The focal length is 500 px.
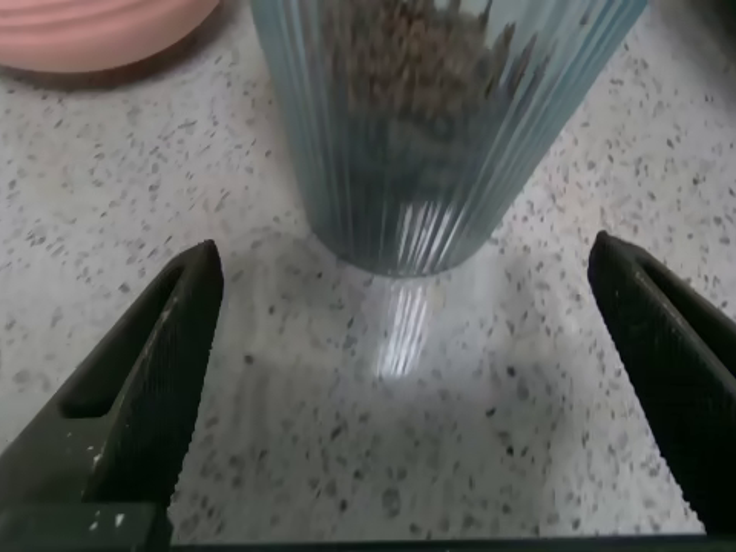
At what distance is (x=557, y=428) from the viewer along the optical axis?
0.145m

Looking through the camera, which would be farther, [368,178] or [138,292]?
[138,292]

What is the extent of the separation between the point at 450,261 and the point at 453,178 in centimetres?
4.9

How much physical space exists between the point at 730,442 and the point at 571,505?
2.79 inches

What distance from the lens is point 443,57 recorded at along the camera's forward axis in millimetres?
84

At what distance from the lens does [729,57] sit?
0.697 feet

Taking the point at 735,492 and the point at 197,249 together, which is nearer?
the point at 735,492

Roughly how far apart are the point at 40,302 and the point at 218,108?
3.85 inches

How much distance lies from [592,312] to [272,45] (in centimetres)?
12.5

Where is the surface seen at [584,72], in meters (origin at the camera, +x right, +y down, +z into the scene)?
(0.041, -0.039, 0.094)

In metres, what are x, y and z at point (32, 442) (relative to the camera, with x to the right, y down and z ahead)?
(-0.047, 0.024, 0.069)

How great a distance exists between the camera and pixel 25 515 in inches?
2.31

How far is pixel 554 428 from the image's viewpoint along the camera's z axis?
14.5cm

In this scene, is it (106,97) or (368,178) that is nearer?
(368,178)

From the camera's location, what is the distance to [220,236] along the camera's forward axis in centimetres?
17.2

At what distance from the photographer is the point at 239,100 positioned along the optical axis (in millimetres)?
201

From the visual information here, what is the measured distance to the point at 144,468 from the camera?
7.8 cm

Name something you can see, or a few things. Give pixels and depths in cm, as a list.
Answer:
- cup [422, 138]: 10.3 cm
- solid [414, 62]: 8.6 cm
